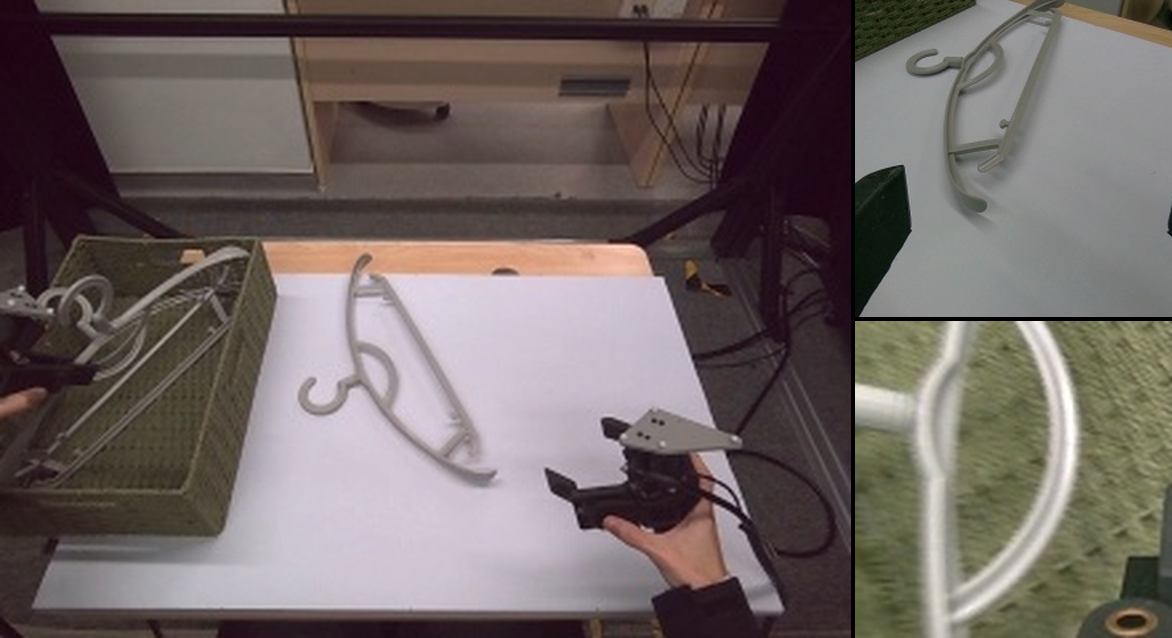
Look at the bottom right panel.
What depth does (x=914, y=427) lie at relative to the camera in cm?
19.7

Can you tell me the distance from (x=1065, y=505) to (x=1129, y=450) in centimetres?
3.5

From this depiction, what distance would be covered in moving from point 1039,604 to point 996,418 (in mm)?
80

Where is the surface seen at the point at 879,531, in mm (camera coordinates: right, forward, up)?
(-51, 275, -21)

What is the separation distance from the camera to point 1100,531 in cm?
24.6

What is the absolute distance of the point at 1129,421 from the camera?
255mm

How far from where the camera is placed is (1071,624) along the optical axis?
0.787 feet

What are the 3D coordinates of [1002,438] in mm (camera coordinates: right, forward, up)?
(-3, 271, 17)

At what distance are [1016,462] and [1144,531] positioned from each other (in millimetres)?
61

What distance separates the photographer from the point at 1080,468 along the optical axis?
25.7cm

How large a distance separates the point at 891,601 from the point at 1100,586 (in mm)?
81

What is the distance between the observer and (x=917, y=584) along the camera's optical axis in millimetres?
263

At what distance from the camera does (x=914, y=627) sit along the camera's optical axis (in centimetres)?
25.8

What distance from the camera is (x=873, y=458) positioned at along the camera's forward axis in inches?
11.27

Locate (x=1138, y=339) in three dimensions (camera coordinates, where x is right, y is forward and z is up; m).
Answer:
(0.052, 0.265, 0.059)

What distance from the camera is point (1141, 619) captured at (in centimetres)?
7.3
